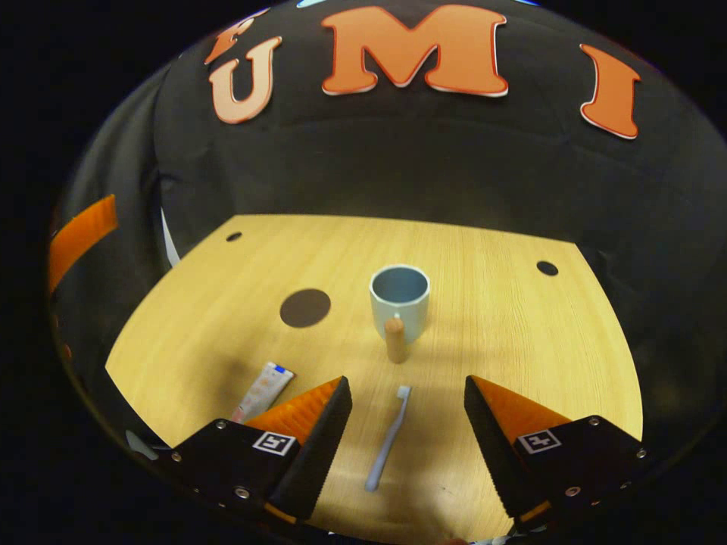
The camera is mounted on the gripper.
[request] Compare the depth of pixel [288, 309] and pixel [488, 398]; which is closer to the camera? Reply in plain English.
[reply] Of pixel [288, 309] and pixel [488, 398], the camera is closer to pixel [488, 398].
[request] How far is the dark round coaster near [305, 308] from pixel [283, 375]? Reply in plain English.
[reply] From the dark round coaster near [305, 308] to pixel [283, 375] it is 12.0 cm.
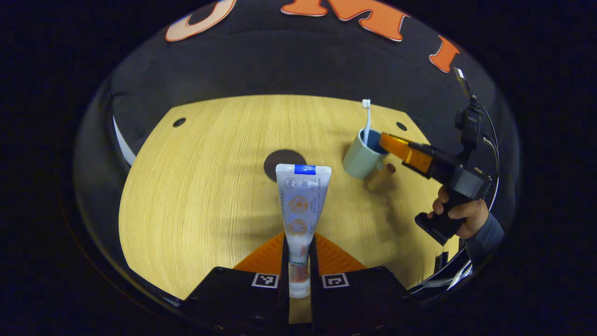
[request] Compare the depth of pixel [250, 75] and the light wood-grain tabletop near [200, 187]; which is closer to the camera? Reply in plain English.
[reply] Of pixel [250, 75] and the light wood-grain tabletop near [200, 187], the camera is closer to the light wood-grain tabletop near [200, 187].
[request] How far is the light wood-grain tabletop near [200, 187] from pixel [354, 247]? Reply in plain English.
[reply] From the light wood-grain tabletop near [200, 187] to pixel [354, 247] it is 39.9 cm.
